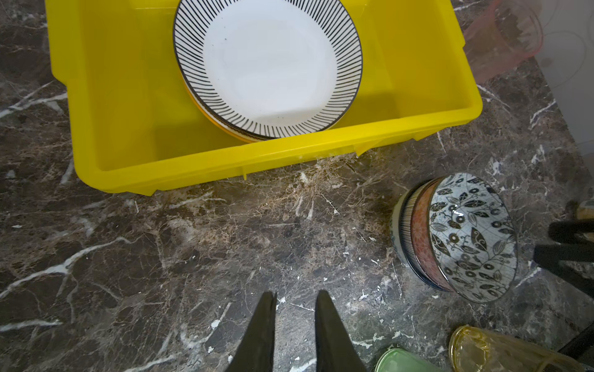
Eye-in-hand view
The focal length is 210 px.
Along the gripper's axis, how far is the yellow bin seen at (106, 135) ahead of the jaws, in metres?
~0.096m.
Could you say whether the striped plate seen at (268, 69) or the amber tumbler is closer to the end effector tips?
The striped plate.
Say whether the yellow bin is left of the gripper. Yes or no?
Yes.
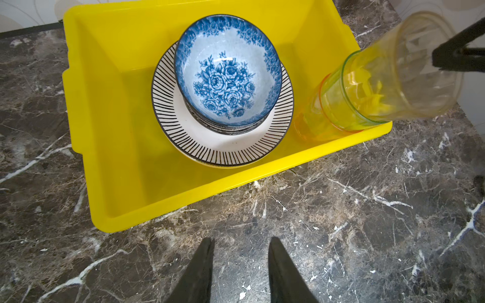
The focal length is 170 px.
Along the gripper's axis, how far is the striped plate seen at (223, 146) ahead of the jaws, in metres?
~0.166m.
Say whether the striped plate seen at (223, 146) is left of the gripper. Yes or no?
Yes.
